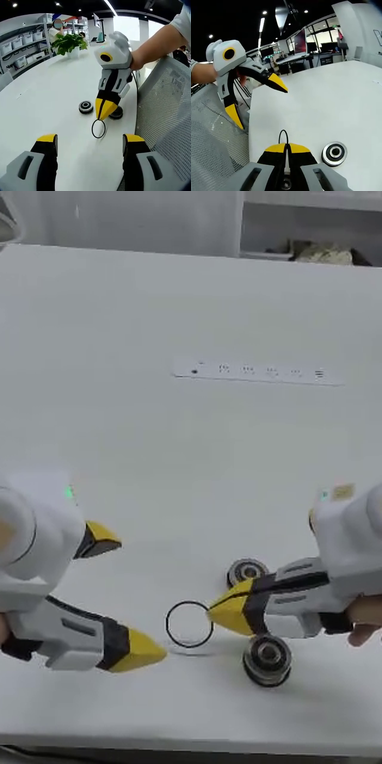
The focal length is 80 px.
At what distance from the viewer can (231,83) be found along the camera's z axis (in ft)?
0.51

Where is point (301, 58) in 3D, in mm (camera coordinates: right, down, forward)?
(118, -297, 623)

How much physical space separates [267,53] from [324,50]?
223.3 cm

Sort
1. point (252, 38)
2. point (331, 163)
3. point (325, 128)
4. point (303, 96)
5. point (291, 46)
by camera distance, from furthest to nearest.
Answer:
point (291, 46) → point (252, 38) → point (303, 96) → point (325, 128) → point (331, 163)

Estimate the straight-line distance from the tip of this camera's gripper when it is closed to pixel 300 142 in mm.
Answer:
37

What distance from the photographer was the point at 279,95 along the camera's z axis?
0.34 m

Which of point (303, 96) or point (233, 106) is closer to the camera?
point (233, 106)

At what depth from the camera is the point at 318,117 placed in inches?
7.39

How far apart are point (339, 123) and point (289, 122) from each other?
0.388ft

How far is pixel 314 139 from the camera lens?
0.462 ft

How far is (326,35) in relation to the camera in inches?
103.46

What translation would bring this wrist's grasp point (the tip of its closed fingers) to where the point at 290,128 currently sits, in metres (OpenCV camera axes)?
(0.003, 0.005, 0.061)

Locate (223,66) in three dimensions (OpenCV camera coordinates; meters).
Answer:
(-0.124, -0.061, 0.126)

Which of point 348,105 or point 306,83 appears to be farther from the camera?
point 306,83

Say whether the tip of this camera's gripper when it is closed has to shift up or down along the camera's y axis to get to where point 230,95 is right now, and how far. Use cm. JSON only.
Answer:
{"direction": "up", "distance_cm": 7.1}

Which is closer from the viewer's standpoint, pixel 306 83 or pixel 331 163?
pixel 331 163

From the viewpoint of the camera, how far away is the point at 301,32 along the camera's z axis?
56.0 centimetres

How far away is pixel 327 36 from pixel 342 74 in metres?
3.54

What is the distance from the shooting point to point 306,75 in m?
0.50

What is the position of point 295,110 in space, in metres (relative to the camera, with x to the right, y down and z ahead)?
(0.025, 0.043, 0.233)

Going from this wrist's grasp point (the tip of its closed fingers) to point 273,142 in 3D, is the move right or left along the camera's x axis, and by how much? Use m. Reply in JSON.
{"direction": "left", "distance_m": 0.034}

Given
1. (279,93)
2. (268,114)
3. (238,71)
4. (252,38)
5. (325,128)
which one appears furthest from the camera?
(252,38)

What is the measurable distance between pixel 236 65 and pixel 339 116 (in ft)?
0.87

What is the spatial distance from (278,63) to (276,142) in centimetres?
55.8

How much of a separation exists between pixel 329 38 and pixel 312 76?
348.6 centimetres

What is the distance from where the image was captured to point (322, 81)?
1.202 feet

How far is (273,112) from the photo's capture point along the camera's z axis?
25.1cm
